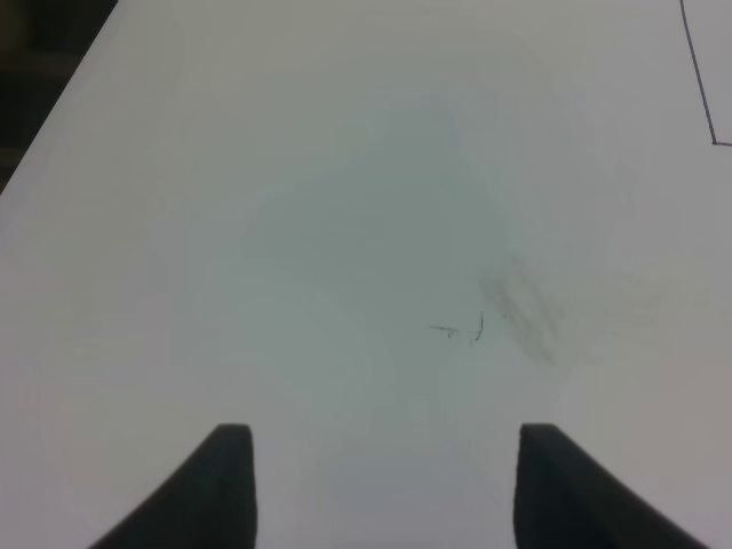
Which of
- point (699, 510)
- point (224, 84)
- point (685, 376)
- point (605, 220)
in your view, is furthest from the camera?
point (224, 84)

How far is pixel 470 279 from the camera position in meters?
0.412

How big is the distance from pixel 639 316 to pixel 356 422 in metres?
0.176

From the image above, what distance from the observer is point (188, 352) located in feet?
1.243

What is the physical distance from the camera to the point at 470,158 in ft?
1.519

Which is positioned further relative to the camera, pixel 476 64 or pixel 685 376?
pixel 476 64

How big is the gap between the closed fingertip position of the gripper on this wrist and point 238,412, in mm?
252

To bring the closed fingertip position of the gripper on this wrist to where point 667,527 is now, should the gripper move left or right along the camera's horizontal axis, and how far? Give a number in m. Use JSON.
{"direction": "right", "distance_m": 0.034}

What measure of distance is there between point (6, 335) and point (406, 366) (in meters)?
0.218

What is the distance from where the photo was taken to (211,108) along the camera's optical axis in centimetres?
47.8

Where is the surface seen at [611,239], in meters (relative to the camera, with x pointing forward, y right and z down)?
(0.431, 0.148, -0.024)

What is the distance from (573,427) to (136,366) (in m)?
0.234

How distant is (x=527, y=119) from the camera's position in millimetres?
484

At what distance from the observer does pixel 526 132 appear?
47.8cm

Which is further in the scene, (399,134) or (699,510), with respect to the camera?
(399,134)

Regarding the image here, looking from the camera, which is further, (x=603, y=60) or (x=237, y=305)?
(x=603, y=60)

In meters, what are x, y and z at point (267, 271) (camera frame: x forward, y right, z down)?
(0.409, -0.062, -0.004)

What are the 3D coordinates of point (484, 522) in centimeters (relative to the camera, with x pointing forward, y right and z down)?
(33.8, 5.4, 11.8)

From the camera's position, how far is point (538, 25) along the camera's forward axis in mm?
538

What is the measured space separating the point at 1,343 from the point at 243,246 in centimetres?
13.9

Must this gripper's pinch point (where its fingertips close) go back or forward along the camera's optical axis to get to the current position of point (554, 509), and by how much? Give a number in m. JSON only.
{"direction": "back", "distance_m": 0.022}

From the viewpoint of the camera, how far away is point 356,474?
0.347 m

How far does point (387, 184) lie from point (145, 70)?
19.7 centimetres

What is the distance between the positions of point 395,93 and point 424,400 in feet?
0.763

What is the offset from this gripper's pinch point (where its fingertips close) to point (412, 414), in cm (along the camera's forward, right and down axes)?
(24.1, 1.8, 4.1)

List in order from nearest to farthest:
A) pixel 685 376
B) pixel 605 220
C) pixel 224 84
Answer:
1. pixel 685 376
2. pixel 605 220
3. pixel 224 84

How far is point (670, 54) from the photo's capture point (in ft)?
1.729
